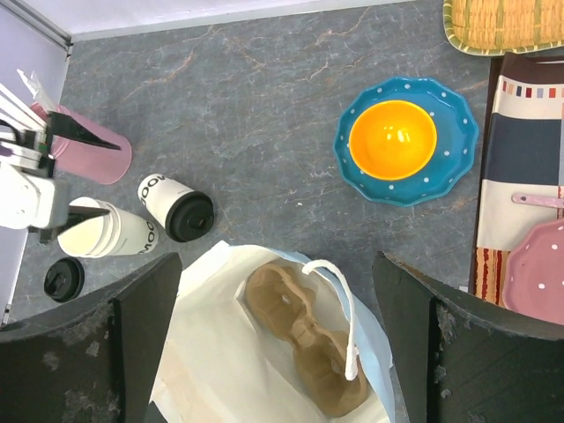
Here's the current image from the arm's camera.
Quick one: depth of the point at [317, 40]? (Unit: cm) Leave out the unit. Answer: 59.9
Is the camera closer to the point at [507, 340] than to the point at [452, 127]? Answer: yes
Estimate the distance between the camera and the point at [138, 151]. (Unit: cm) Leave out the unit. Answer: 68.3
